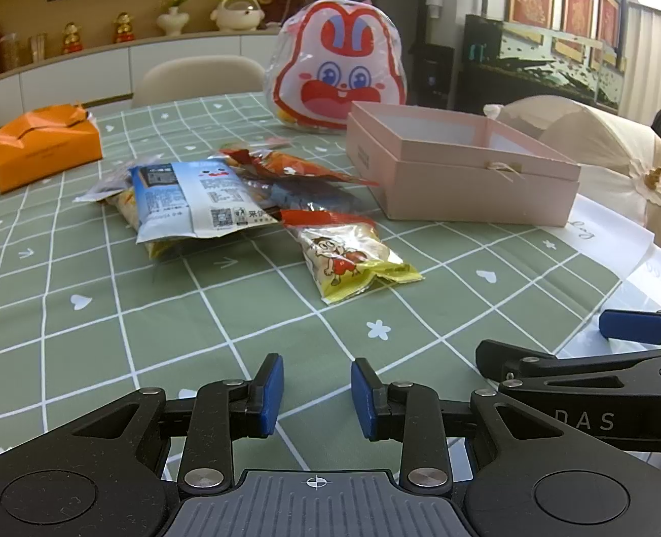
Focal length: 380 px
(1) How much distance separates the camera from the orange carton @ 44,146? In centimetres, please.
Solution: 35.3
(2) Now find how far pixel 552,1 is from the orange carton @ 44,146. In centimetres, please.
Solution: 358.9
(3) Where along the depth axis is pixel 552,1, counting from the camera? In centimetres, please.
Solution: 219.1
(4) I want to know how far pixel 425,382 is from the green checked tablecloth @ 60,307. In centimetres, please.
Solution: 21.3
